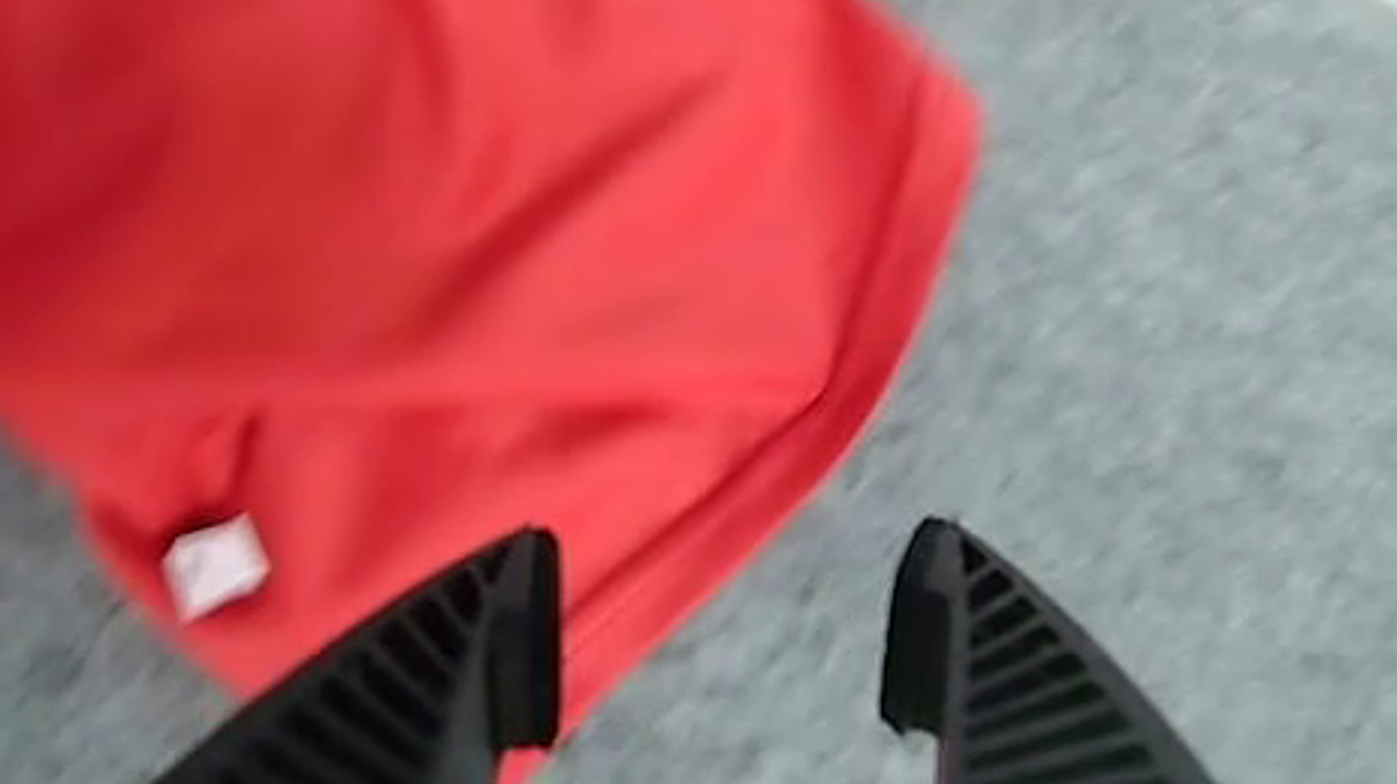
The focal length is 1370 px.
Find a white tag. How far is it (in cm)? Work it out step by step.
Location: (209, 565)
Edge pixels: (203, 529), (228, 600)
Span in pixels = √((228 - 203)² + (600 - 529)²) = 75 px
True span ≈ 1.5 cm
Distance = focal length · true span / span in pixels = 1370 · 1.5 / 75 = 27.4 cm
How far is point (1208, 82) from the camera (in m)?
0.39
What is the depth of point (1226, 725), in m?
0.32
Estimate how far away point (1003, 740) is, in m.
0.10
